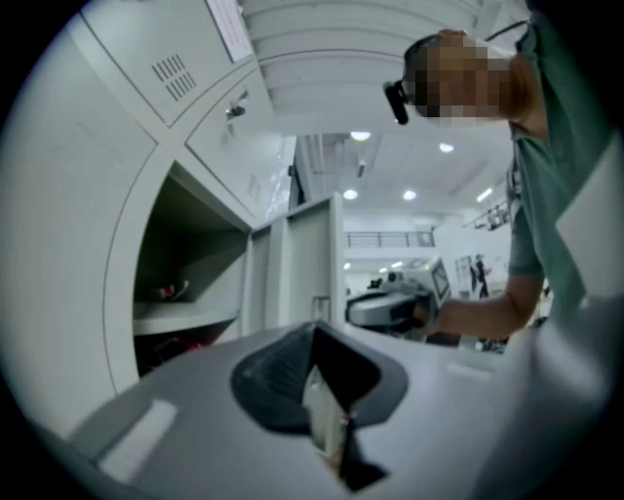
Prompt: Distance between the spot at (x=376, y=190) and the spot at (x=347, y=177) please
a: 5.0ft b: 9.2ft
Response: a

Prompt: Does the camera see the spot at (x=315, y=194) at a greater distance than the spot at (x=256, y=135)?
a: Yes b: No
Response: a

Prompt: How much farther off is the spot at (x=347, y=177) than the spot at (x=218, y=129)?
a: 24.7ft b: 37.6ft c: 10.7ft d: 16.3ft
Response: d

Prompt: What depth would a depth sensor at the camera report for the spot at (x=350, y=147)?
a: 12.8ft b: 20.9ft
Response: a

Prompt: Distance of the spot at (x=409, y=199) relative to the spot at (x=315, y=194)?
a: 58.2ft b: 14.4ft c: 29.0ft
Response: b

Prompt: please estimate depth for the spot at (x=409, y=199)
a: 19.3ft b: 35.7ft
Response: a

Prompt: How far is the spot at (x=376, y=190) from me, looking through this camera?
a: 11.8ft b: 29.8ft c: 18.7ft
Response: c

